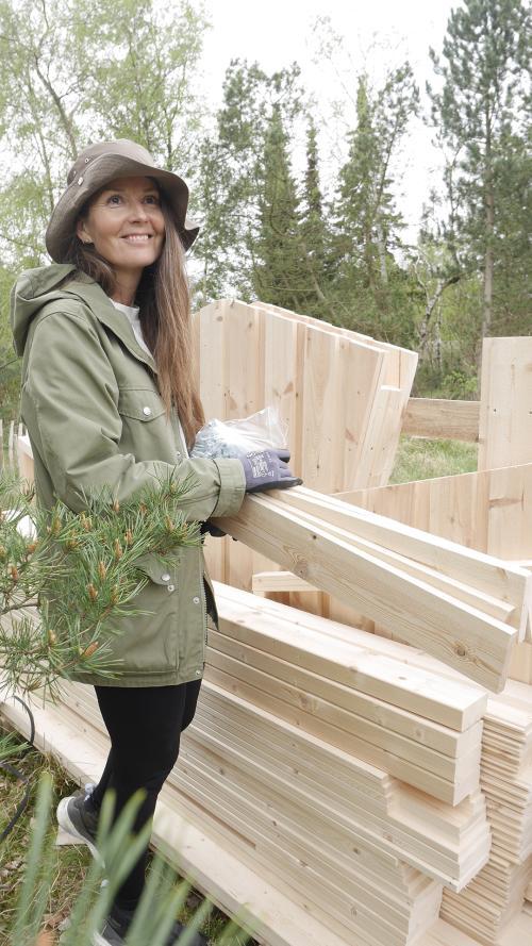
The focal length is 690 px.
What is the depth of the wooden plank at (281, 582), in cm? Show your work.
Opposite edges: (252, 591), (315, 586)
Actual span: about 24.5 cm
Apparent span = sqrt((315 - 252)^2 + (591 - 586)^2) = 63 px
Depth = focal length * actual span / apparent span = 690 * 24.5 / 63 = 268.3 cm
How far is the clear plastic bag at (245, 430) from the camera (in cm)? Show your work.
Opposite edges: (191, 451), (286, 435)
Actual span: about 27.5 cm
Apparent span = sqrt((286 - 191)^2 + (451 - 435)^2) = 96 px
Depth = focal length * actual span / apparent span = 690 * 27.5 / 96 = 197.7 cm
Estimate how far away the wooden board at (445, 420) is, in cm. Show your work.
Opposite edges: (403, 418), (479, 423)
Actual span: about 35.3 cm
Apparent span = sqrt((479 - 403)^2 + (423 - 418)^2) = 76 px
Depth = focal length * actual span / apparent span = 690 * 35.3 / 76 = 320.5 cm
